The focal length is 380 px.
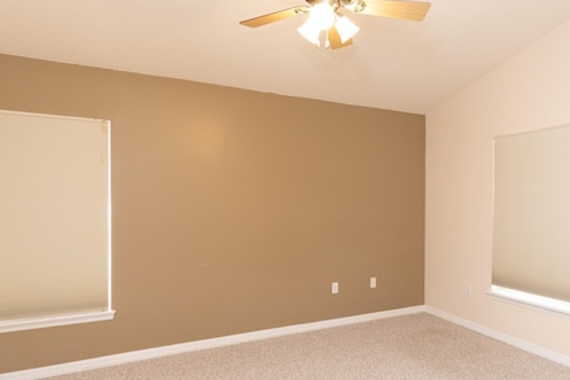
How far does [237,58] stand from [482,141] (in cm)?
260

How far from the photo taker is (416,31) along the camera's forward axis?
10.1ft

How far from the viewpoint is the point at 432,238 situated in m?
4.54

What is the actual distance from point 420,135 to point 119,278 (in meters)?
3.66

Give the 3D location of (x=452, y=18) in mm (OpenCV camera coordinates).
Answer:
(1349, -1371, 2943)

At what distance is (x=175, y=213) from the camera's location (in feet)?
12.1

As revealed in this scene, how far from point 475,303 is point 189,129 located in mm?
3451

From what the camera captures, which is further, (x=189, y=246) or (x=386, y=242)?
(x=386, y=242)

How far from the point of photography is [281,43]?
10.7 ft

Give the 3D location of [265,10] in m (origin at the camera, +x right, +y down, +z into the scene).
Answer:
(-0.12, -1.29, 2.86)

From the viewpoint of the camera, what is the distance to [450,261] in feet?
13.9

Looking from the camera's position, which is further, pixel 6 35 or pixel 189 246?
pixel 189 246

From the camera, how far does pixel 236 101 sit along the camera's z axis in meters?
3.93

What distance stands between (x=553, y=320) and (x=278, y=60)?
3368 millimetres

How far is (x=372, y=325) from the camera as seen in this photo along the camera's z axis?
416 cm

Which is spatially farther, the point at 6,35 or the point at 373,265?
the point at 373,265

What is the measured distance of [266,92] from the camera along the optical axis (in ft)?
13.3

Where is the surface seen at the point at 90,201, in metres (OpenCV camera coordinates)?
(-1.60, 0.11, 3.49)

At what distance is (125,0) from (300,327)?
326 cm

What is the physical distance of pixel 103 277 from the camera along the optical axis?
3.50m

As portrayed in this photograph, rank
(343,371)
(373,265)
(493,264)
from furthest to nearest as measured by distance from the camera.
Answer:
(373,265) → (493,264) → (343,371)

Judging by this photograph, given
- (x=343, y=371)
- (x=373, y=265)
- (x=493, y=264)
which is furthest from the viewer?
(x=373, y=265)

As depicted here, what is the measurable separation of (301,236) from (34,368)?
97.7 inches
